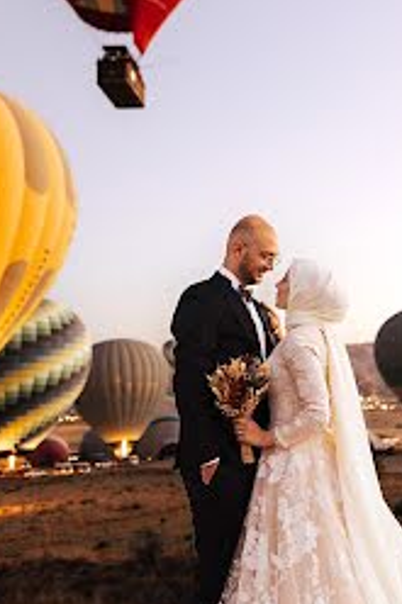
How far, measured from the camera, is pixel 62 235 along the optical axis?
3543 centimetres

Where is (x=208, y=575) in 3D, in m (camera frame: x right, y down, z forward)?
(0.05, 1.60, 5.53)

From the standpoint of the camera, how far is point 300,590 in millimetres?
5036

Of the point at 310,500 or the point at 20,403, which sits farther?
the point at 20,403

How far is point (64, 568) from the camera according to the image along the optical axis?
68.1ft

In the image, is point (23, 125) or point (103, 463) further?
point (103, 463)

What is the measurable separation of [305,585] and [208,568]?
2.34ft

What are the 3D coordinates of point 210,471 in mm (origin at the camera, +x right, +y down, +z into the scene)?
(60, 954, 5331)

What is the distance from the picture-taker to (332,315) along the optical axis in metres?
5.28

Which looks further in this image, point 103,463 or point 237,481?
point 103,463

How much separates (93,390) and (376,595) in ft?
194

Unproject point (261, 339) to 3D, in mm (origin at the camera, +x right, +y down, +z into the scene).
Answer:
(368, 223, 5573)

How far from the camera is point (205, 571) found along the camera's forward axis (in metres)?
5.55

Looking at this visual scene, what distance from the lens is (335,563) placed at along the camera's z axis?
506cm

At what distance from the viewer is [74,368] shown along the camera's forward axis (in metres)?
56.4

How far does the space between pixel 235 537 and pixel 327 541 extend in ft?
2.04

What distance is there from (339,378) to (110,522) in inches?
960

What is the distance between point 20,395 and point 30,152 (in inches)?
922

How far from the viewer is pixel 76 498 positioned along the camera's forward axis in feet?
120

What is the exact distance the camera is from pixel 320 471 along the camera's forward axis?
5.23 metres

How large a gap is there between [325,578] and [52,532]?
76.0 ft

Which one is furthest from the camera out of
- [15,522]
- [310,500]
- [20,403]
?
[20,403]

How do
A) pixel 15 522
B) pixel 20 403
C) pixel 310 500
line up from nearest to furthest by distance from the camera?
pixel 310 500, pixel 15 522, pixel 20 403
